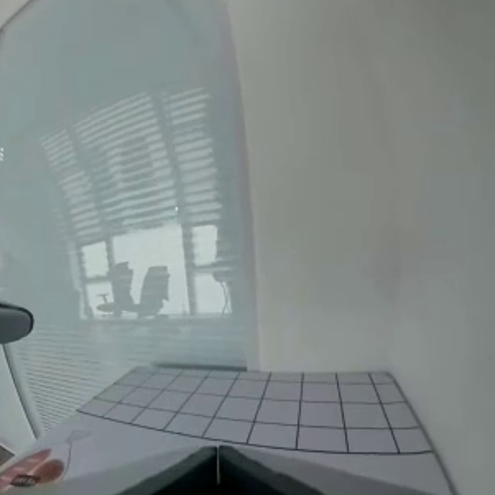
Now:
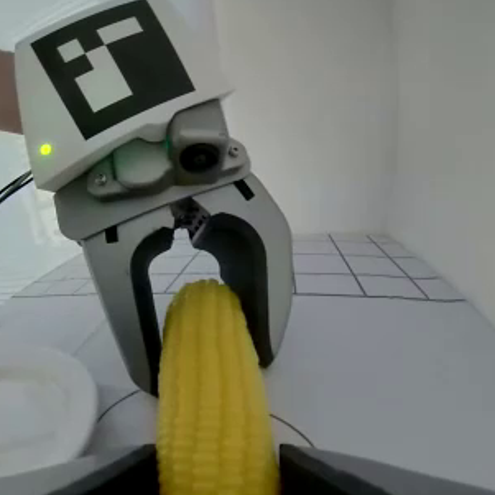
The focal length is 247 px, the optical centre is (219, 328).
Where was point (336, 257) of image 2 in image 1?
[335, 406]
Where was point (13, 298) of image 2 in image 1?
[78, 411]
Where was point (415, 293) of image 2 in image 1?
[389, 447]
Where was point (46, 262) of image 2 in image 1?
[98, 366]
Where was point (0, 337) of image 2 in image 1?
[74, 453]
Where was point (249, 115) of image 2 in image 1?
[271, 279]
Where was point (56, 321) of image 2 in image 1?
[121, 450]
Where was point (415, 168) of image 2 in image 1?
[407, 322]
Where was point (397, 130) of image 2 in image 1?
[394, 284]
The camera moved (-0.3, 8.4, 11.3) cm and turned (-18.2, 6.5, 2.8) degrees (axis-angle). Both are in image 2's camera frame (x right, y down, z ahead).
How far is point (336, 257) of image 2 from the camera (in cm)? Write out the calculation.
Match in image 1: (335, 406)
Lens distortion: too large to triangulate
Depth by eye ~ 29.4 cm
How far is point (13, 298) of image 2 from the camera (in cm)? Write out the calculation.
Match in image 1: (78, 411)
Lens distortion: too large to triangulate
Depth by eye ~ 31.6 cm
